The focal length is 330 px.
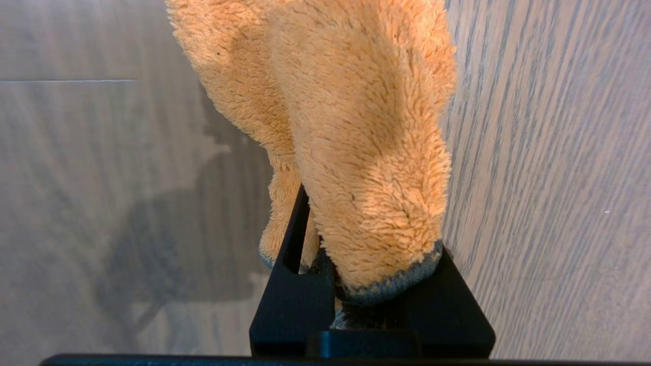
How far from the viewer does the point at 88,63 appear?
0.136 meters

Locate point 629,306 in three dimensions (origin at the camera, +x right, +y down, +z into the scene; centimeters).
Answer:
(23.4, 9.5, 24.4)

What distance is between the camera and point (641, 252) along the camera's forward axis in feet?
0.734

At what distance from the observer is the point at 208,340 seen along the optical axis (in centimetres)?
20.7

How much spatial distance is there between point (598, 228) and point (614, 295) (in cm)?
7.0

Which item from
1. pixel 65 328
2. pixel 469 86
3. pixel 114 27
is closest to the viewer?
pixel 114 27

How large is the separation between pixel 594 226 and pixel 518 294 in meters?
0.066

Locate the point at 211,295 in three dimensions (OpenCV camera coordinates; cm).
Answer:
(-6.8, 6.7, 19.2)

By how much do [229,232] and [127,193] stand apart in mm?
53

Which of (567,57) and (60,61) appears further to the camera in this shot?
(567,57)

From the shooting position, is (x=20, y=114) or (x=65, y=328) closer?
(x=20, y=114)

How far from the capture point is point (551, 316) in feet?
0.768

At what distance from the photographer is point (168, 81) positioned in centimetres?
14.2

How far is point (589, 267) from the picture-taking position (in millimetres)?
220

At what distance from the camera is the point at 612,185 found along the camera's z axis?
0.195 m

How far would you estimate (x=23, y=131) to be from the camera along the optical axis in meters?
0.143

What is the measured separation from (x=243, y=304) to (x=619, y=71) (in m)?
0.246

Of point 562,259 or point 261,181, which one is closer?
point 261,181

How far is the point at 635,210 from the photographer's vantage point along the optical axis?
8.14 inches

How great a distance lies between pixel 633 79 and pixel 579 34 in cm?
4.5

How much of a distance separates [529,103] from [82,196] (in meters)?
0.231

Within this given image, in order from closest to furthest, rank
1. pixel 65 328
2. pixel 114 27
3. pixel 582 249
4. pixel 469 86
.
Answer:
1. pixel 114 27
2. pixel 469 86
3. pixel 65 328
4. pixel 582 249

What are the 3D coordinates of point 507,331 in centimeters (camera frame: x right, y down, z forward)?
(13.3, 10.8, 23.2)
